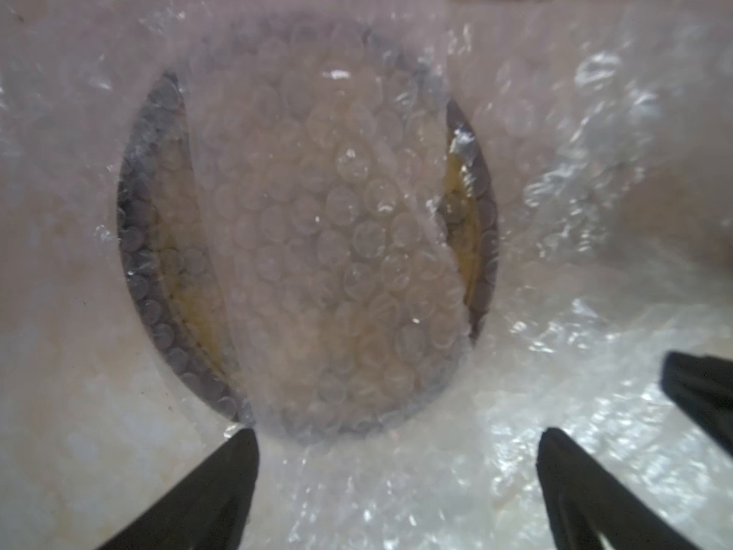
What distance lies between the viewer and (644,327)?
0.349 feet

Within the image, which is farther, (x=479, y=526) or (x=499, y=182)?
(x=479, y=526)

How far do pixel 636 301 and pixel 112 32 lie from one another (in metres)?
0.237

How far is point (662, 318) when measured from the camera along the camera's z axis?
0.342ft

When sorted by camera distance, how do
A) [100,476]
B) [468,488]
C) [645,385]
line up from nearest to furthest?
[645,385], [468,488], [100,476]

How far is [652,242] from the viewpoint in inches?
3.99

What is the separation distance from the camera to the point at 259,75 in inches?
5.09

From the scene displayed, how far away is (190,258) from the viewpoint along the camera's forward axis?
153 millimetres

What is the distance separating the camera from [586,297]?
4.34 inches

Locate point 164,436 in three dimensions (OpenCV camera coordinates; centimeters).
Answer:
(-10.6, 8.0, 17.7)

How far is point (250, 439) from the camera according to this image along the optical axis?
0.096m

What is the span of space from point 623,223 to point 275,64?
144mm

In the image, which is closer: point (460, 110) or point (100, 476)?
point (460, 110)

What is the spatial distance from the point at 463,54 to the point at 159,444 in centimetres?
22.7

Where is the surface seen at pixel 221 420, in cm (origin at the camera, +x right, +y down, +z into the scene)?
(-7.1, 6.8, 16.4)

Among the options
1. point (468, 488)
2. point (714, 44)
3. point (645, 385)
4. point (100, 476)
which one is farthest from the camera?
point (100, 476)

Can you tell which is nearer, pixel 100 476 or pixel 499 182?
pixel 499 182

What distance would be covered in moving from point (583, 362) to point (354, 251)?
0.329ft

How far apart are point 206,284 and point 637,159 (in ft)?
0.596

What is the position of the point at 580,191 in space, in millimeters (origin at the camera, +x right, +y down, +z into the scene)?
(78, -28, 105)

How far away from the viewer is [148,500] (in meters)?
0.189

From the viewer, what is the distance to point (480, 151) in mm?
112

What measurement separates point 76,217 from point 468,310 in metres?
0.192
